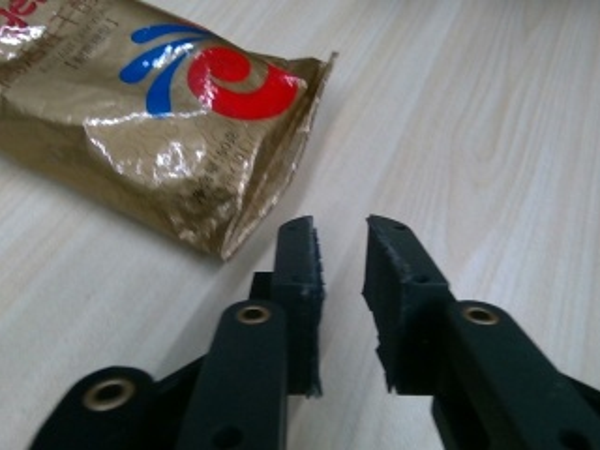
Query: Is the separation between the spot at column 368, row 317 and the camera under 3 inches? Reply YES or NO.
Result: NO
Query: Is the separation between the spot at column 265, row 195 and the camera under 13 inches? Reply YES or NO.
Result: YES
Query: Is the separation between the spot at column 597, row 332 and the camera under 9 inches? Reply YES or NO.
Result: YES
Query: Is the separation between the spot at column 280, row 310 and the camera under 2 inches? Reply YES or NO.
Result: NO
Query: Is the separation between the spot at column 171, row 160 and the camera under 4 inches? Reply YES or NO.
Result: NO
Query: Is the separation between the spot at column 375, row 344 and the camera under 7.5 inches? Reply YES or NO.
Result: YES
